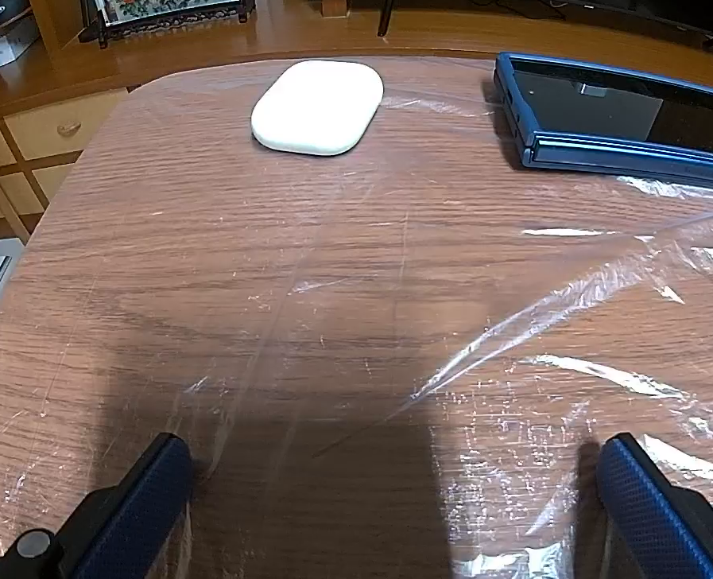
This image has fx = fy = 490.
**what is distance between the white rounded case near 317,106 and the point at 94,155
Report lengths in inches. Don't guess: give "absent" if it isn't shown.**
About 4.3 inches.

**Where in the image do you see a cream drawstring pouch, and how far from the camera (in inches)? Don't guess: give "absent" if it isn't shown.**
absent

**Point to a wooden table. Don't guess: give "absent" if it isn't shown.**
238,237

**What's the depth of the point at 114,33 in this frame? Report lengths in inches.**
About 41.2 inches.

